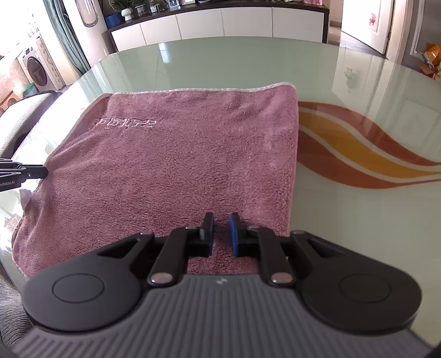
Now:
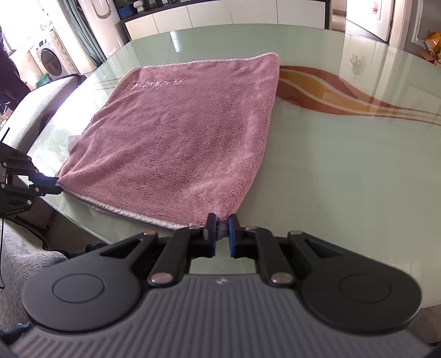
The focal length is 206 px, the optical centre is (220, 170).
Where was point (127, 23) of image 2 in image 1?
[113, 33]
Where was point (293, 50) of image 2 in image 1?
[308, 76]
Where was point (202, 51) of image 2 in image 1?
[187, 74]
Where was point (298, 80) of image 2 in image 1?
[323, 127]
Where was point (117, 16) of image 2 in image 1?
[104, 24]
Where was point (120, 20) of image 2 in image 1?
[106, 29]
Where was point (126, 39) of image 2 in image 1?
[112, 50]
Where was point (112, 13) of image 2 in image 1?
[98, 22]
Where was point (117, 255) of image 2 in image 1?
on the gripper
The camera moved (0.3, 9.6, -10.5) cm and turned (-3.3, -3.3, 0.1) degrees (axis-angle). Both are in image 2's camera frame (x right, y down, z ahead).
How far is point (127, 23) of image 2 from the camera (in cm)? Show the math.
Same point in image 1: (113, 33)
Lens distortion: too large to triangulate
Estimated depth ≈ 161.5 cm
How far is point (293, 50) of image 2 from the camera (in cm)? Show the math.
Same point in image 1: (308, 76)
Lens distortion: too large to triangulate
Estimated depth ≈ 39.9 cm
